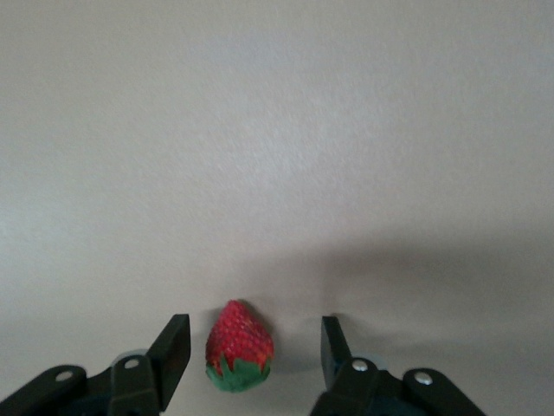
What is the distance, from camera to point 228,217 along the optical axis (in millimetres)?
169

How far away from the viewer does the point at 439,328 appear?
14.7cm

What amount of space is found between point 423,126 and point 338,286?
82 millimetres

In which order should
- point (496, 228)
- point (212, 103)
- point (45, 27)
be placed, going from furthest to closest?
point (45, 27), point (212, 103), point (496, 228)

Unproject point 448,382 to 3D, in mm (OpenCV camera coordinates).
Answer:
(52, 54, 103)

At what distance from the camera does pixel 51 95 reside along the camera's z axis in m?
0.19

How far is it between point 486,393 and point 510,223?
0.243 ft

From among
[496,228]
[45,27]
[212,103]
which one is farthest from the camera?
[45,27]

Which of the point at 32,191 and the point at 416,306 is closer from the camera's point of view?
the point at 416,306

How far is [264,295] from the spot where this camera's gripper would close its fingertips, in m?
0.02

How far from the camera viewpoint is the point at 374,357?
153 millimetres

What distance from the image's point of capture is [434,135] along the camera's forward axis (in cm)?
14.7

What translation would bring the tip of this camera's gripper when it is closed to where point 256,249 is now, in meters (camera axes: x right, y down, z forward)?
(0.000, -0.040, 0.002)

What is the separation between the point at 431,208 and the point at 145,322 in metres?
0.15

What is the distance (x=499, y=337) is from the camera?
0.467 ft

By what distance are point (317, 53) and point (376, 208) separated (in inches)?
3.08

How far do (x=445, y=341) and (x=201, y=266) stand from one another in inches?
4.72

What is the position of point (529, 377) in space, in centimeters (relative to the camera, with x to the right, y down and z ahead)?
(10.5, 7.1, 14.0)

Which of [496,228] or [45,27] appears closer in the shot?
[496,228]

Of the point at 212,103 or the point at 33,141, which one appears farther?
the point at 33,141

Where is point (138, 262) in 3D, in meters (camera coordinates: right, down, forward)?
(-0.076, 0.028, 0.180)

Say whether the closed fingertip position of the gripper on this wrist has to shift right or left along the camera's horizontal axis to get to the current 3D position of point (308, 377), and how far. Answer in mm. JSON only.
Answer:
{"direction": "right", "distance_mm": 25}

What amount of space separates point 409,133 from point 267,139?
66mm

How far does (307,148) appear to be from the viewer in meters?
0.16

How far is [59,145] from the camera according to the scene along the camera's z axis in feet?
0.63

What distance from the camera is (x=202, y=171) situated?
17.1cm

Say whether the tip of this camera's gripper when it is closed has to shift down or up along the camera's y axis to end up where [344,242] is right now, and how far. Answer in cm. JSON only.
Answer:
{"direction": "up", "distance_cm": 4.4}
